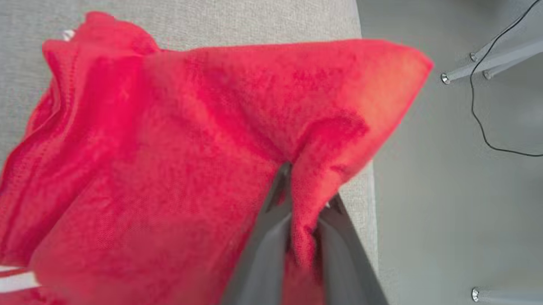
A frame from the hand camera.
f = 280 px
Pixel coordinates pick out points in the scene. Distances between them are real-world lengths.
The estimated distance from the spot at pixel 42,178 to the spot at pixel 70,101 is 4.4 cm.
The distance between the lens and the spot at pixel 86,105 is 15.8 cm.
As for the spot at pixel 303,36 and the spot at pixel 58,78, the farther away is the spot at pixel 303,36.
The straight-line distance between the spot at pixel 3,141 and the spot at pixel 303,36 is 24.2 cm.
